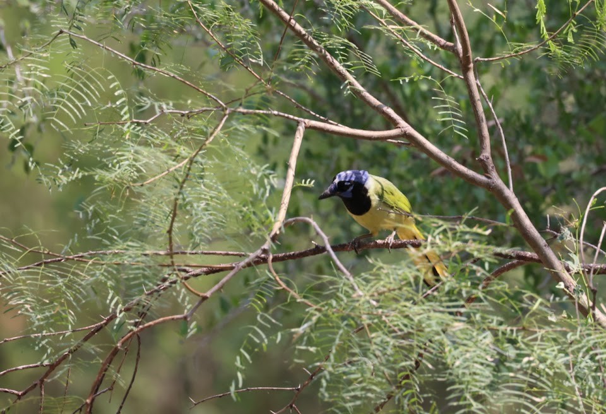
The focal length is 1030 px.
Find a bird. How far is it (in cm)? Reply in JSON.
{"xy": [384, 214], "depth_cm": 137.2}
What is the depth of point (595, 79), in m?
1.781
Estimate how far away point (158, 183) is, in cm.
85.5
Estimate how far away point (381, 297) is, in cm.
81.3
